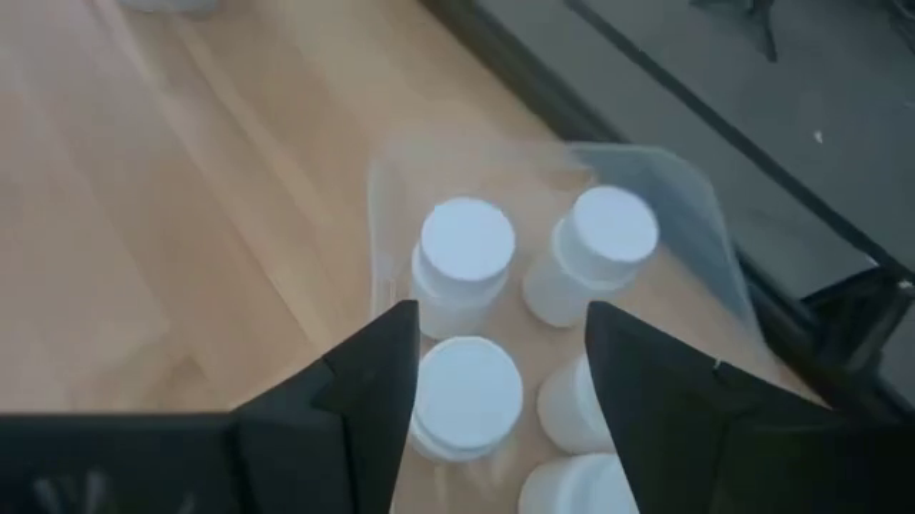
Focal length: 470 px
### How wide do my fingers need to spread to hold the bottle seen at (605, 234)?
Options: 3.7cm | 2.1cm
3.7cm

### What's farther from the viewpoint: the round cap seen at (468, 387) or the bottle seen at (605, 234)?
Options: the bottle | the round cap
the bottle

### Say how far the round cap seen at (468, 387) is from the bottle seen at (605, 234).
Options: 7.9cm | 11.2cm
7.9cm

